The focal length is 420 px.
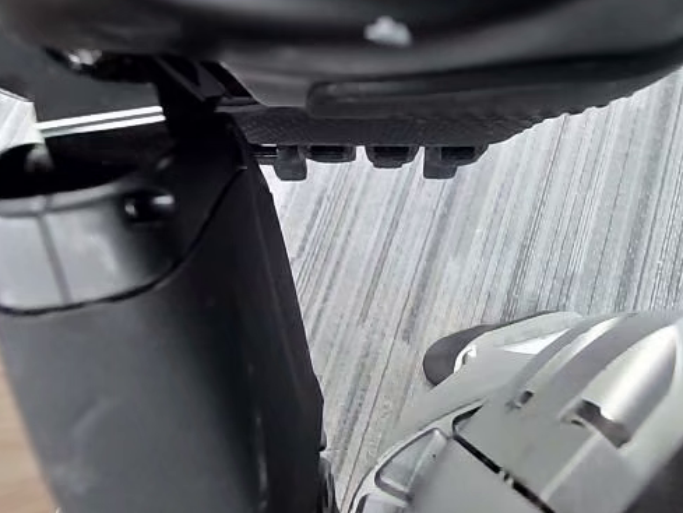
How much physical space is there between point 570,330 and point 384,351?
0.500 m

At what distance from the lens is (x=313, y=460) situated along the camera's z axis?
74mm

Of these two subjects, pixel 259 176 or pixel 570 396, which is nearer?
pixel 259 176

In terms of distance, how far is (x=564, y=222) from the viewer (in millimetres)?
573

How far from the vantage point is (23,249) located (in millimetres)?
46

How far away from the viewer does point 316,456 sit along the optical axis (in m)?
0.076

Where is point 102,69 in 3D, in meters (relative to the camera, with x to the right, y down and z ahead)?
(-0.030, -0.024, 0.051)

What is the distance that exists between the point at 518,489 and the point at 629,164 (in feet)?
2.011

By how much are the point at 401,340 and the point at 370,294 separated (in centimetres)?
8.0

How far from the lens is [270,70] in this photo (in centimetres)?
5.4

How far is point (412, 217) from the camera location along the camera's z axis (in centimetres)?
64.1

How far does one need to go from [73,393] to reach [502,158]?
2.112ft

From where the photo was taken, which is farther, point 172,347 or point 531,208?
point 531,208

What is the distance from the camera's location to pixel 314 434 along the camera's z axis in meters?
0.077

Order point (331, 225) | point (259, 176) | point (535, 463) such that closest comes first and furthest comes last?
point (259, 176)
point (535, 463)
point (331, 225)

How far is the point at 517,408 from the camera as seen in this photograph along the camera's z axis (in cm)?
10.3

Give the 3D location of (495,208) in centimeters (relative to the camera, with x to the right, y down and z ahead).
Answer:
(21.7, -6.7, 60.5)

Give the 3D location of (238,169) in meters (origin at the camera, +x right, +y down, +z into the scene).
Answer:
(-0.015, -0.013, 0.061)

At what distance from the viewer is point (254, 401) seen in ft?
0.192

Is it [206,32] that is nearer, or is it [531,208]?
[206,32]

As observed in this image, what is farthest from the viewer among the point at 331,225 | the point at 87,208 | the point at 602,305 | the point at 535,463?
the point at 331,225

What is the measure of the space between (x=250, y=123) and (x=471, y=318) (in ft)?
1.804

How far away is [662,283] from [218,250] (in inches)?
24.44
